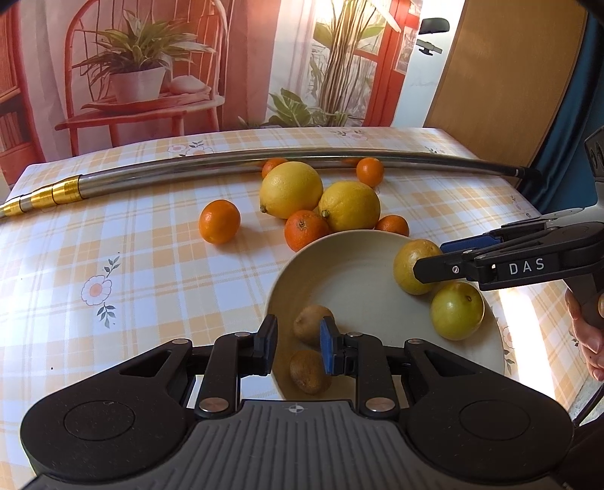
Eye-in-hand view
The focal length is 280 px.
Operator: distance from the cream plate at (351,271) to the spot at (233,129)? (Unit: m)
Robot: around 0.610 metres
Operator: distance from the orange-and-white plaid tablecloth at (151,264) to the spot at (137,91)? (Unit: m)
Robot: around 0.560 metres
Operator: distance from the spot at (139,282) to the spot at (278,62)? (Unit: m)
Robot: around 0.623 metres
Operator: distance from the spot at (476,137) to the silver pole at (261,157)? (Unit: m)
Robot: around 0.597 metres
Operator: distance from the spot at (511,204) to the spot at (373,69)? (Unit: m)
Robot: around 0.504 metres
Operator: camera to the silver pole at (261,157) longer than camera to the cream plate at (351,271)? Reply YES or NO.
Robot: YES
